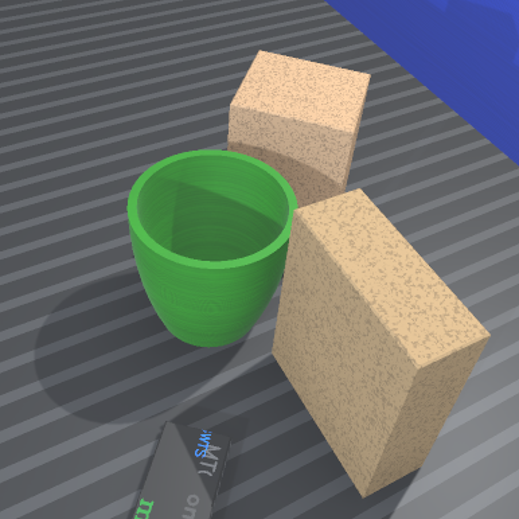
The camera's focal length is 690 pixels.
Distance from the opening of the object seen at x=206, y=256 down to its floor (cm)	7.2
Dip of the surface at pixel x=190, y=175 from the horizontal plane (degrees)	87
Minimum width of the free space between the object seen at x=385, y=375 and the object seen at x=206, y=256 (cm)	0.5
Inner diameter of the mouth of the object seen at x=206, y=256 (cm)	7.0
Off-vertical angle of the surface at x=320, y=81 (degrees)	90
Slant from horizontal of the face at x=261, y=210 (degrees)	84
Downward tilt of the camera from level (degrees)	48
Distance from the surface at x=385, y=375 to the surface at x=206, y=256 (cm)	15.3
